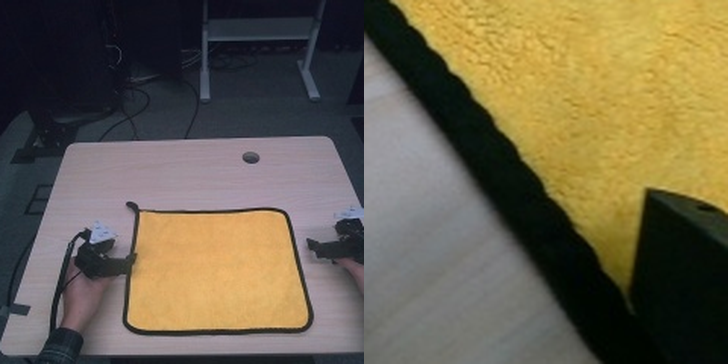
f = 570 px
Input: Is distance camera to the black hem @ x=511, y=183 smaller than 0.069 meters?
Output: no
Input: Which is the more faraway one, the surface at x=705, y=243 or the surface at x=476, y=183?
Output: the surface at x=476, y=183
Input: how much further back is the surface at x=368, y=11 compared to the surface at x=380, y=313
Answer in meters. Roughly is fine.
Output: 0.03 meters
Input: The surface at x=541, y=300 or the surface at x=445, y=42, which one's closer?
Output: the surface at x=541, y=300
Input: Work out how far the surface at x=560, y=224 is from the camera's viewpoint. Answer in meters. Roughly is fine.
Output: 0.12 meters
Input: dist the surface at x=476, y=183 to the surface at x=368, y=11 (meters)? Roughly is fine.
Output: 0.05 meters
